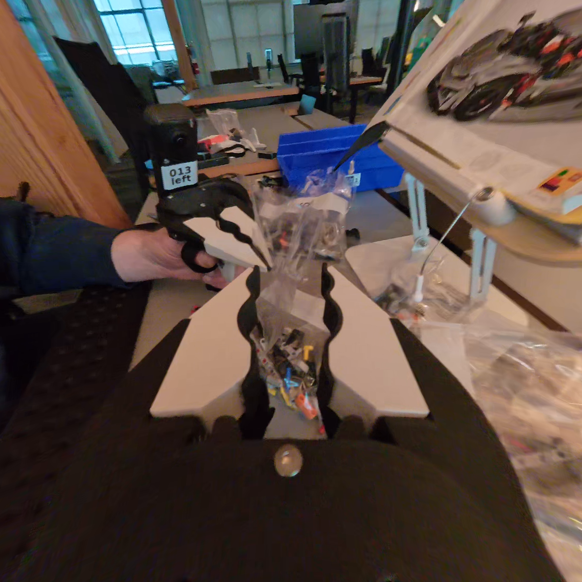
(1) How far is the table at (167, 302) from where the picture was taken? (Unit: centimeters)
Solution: About 37.4 cm
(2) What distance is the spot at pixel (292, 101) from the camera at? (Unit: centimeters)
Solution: About 170.5 cm
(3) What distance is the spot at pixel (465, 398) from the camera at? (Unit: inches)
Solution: About 2.6 in
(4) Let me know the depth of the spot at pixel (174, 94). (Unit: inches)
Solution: About 169.3 in
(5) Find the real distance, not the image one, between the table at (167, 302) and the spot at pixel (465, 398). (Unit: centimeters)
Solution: About 38.9 cm
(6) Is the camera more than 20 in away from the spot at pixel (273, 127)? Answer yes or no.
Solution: Yes
